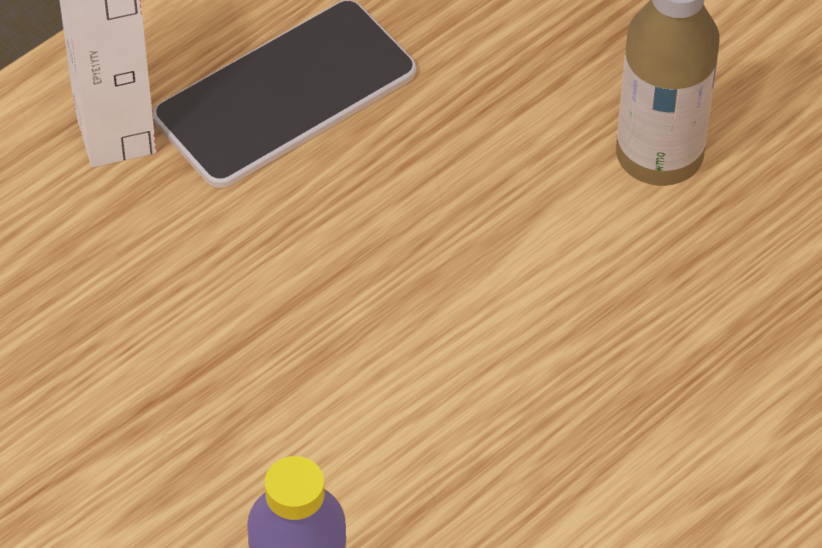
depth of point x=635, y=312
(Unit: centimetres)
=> 177cm.
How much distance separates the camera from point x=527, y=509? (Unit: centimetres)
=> 169cm.
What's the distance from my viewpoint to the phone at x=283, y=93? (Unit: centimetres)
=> 185cm.
